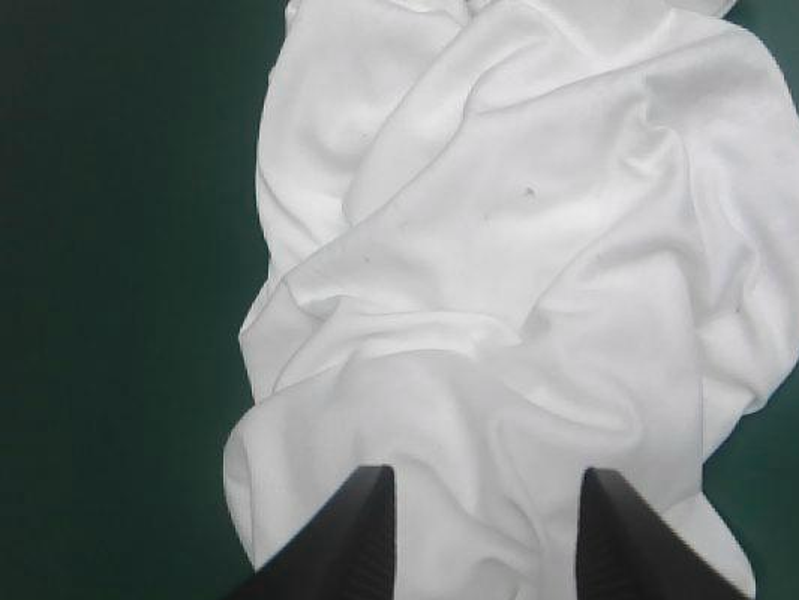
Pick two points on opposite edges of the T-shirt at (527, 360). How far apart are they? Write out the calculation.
Actual size ≈ 21.2 cm
Edges: (245, 360), (796, 360)
Size in the image = 796 − 245 = 551 px
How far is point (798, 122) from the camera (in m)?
0.242
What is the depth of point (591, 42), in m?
0.264
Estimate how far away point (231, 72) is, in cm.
34.7
